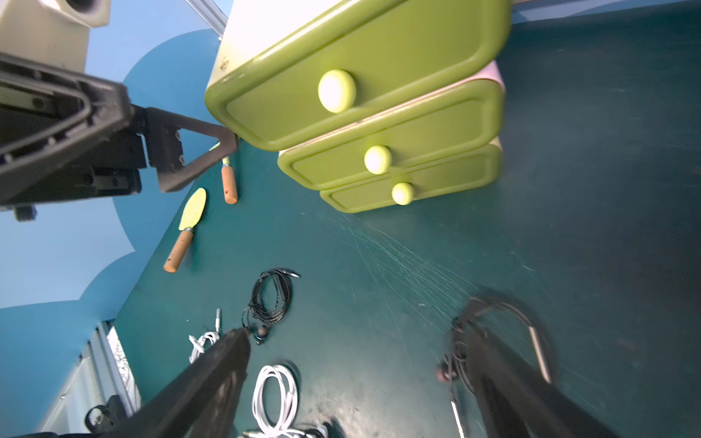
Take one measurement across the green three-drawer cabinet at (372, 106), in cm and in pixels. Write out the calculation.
True size ~ 21.3 cm
Edge pixels: (207, 106), (503, 106)
Size in the image = 503 - 207 = 296 px
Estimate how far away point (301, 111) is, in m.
0.18
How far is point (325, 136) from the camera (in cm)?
20.8
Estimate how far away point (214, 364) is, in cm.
6.9
